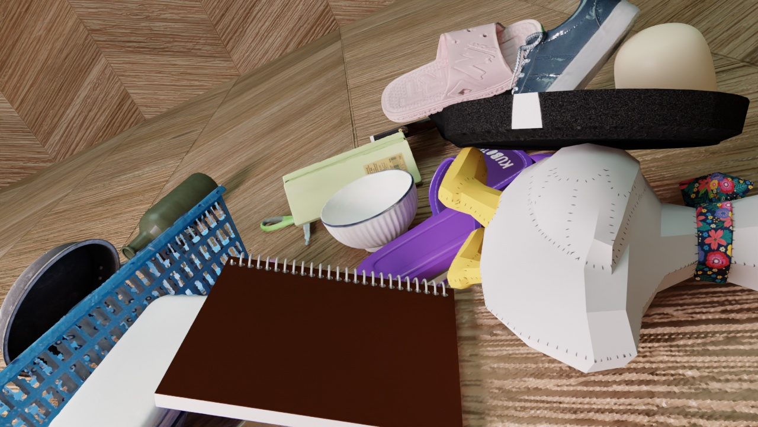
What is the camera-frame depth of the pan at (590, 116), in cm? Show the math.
Edges: (431, 119), (745, 119)
Real size parallel to the image plane ≈ 29.1 cm
Size in the image = 745 − 431 = 314 px
Focal length ≈ 540 px
Depth = focal length × real size / size in the image = 540 × 29.1 / 314 = 50.0 cm
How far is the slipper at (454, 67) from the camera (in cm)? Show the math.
Edges: (396, 78), (542, 31)
Real size parallel to the image plane ≈ 20.6 cm
Size in the image = √((542 − 396)² + (78 − 31)²) = 153 px
Depth = focal length × real size / size in the image = 540 × 20.6 / 153 = 72.7 cm
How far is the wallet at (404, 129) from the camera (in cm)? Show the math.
Edges: (371, 142), (433, 122)
Real size parallel to the image plane ≈ 10.2 cm
Size in the image = √((433 − 371)² + (142 − 122)²) = 65 px
Depth = focal length × real size / size in the image = 540 × 10.2 / 65 = 84.7 cm
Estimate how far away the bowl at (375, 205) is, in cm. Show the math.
Edges: (329, 233), (413, 179)
Real size parallel to the image plane ≈ 11.8 cm
Size in the image = √((413 − 329)² + (233 − 179)²) = 100 px
Depth = focal length × real size / size in the image = 540 × 11.8 / 100 = 63.7 cm
